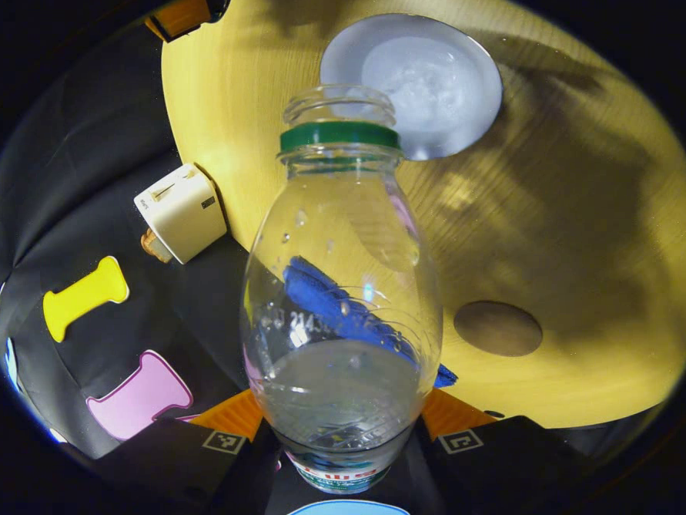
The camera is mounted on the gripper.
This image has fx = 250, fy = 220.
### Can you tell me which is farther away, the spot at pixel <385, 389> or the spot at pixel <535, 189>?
spot at pixel <535, 189>

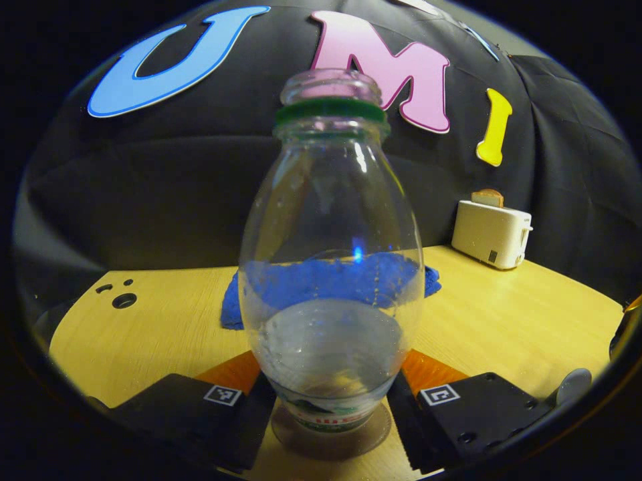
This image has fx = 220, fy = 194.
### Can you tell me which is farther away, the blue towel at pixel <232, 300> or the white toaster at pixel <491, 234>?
white toaster

